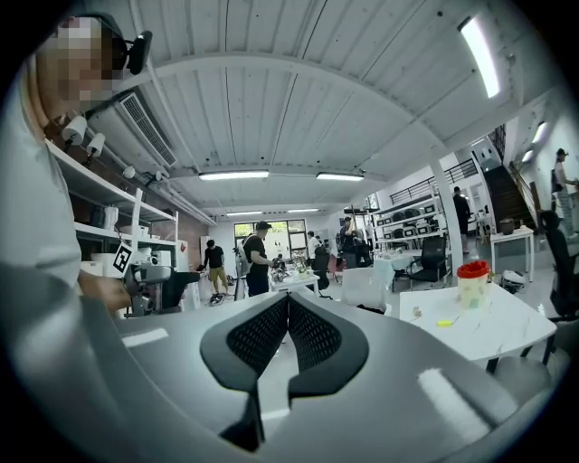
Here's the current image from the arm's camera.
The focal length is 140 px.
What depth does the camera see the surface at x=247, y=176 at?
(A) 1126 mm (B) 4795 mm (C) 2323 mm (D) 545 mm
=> (C)
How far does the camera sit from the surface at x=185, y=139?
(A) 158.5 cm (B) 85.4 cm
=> (A)
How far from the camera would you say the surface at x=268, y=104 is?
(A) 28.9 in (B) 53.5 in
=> (B)
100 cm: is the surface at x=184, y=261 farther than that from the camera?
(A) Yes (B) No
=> (A)
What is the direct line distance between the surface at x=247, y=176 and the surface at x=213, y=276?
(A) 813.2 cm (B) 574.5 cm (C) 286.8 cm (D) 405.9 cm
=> (C)
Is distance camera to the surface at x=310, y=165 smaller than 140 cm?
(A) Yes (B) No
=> (B)
